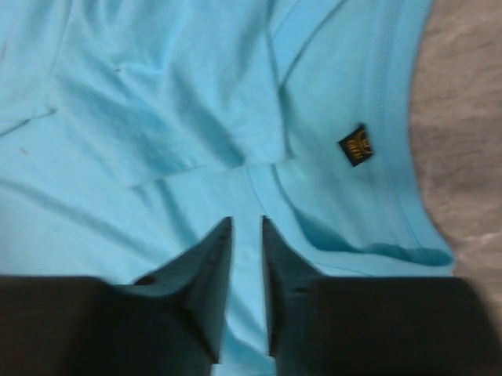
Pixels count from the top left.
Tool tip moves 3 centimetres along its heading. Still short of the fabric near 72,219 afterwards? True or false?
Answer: True.
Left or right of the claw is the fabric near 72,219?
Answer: Left.
